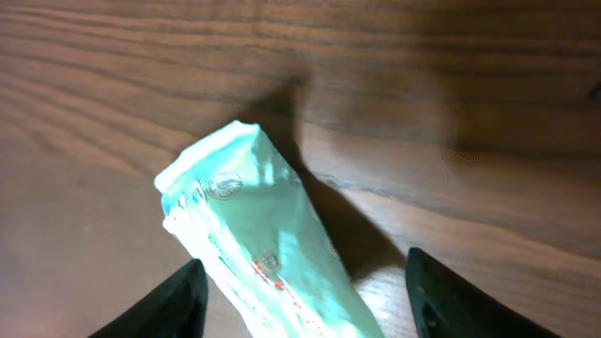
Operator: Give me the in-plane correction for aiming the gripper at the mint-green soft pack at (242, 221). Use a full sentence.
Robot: Relative to where the gripper currently aims, the mint-green soft pack at (242, 221) lies 2.2 centimetres to the left and 0.2 centimetres up.
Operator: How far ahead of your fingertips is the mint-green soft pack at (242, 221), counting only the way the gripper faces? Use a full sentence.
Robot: The fingertips would draw even with the mint-green soft pack at (242, 221) after a forward move of 2.8 centimetres.
